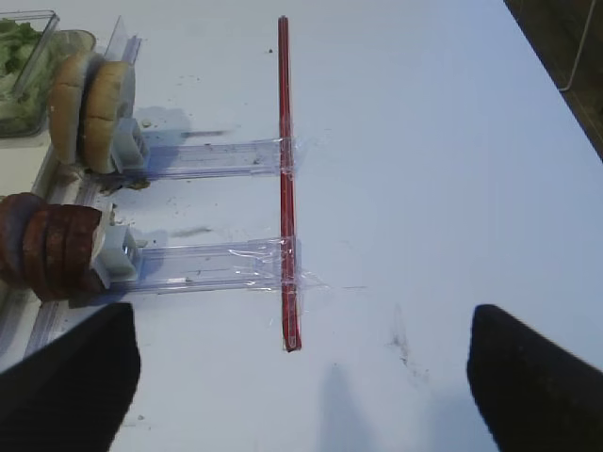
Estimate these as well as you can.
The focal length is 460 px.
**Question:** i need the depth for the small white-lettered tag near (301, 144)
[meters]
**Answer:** no small white-lettered tag visible

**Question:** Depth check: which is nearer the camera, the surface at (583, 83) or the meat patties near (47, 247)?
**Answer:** meat patties near (47, 247)

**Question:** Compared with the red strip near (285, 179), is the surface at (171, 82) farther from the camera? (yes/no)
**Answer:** yes

